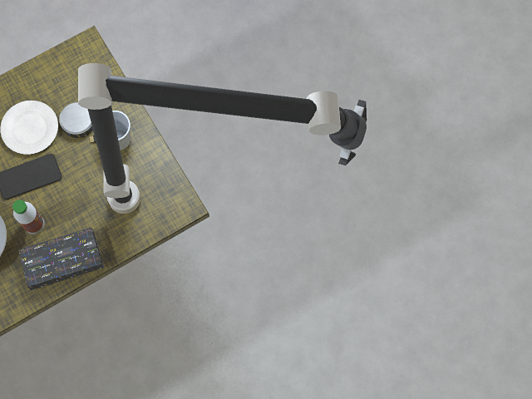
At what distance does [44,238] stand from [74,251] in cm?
9.8

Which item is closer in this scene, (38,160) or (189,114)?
(38,160)

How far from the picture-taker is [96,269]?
2328 mm

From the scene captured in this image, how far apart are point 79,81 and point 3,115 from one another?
0.78 meters

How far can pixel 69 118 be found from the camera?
240.7cm

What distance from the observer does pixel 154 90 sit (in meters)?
1.75

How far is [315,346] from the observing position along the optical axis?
3.15 meters

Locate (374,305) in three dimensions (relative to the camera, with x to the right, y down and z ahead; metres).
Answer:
(0.348, 0.340, 3.184)

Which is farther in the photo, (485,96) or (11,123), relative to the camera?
(485,96)

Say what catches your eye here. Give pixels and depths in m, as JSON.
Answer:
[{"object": "can", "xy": [76, 120], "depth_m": 2.405}, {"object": "box", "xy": [61, 258], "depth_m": 2.302}]

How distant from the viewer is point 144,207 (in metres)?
2.38

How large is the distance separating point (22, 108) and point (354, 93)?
132.5 centimetres

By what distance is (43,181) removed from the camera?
94.02 inches

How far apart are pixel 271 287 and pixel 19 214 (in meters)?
1.15

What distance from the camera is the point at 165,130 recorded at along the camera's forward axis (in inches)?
132.39

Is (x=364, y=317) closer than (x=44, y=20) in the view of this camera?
Yes

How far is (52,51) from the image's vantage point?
249.8 cm

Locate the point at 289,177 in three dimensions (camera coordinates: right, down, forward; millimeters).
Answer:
(79, -74, 3313)
